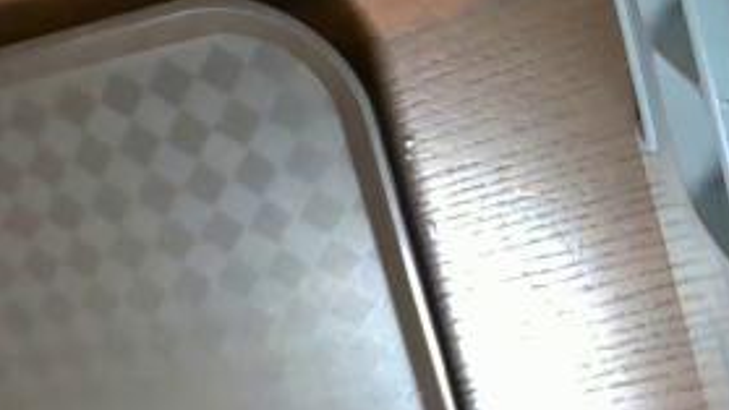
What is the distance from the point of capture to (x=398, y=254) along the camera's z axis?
0.277 metres

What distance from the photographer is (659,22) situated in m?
0.170

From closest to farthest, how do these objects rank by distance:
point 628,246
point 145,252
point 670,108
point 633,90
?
point 670,108, point 633,90, point 628,246, point 145,252

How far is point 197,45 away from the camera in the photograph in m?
0.259

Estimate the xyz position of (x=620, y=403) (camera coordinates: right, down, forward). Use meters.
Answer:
(0.084, 0.064, 0.292)

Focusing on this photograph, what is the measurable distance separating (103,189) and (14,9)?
0.218ft

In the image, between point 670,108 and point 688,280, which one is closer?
point 670,108

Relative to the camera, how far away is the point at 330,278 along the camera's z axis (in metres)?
0.286

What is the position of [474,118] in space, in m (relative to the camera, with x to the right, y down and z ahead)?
(0.033, -0.027, 0.260)

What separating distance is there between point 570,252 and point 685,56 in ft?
0.413

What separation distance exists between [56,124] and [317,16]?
0.319 ft

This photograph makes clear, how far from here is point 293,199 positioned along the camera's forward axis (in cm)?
27.7

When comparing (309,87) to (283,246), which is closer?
(309,87)

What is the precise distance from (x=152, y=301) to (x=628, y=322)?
160 mm

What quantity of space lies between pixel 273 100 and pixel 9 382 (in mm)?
159

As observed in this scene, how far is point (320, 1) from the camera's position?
0.825ft

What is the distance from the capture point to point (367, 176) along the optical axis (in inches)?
10.55

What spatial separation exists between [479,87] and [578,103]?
29mm

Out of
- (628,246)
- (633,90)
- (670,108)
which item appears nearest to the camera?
(670,108)

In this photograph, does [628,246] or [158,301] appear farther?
[158,301]

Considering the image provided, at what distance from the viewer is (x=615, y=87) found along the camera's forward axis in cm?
24.9

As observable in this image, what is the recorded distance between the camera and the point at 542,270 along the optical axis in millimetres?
277

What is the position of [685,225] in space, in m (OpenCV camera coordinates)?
(0.097, 0.006, 0.263)
